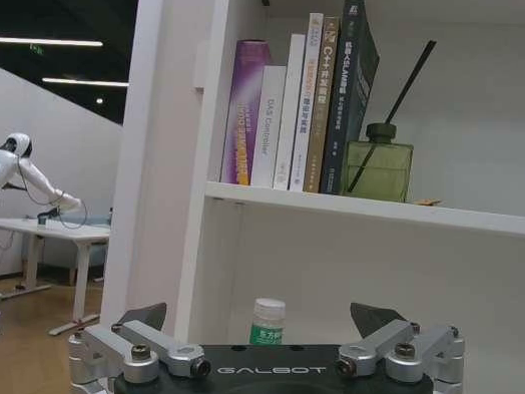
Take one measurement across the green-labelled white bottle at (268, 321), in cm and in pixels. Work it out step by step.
True size ≈ 3.9 cm
Endpoints: (253, 320), (284, 324)
Size in the image = √((284 - 253)² + (324 - 320)²) = 31 px
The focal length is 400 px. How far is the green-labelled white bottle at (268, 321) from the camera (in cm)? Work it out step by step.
Distance = focal length · true size / size in the image = 400 · 3.9 / 31 = 50.3 cm
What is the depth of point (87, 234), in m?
3.157
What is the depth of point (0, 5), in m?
6.137
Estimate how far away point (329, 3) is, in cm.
64.5
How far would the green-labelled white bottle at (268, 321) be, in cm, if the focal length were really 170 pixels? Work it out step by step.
Distance = focal length · true size / size in the image = 170 · 3.9 / 31 = 21.4 cm
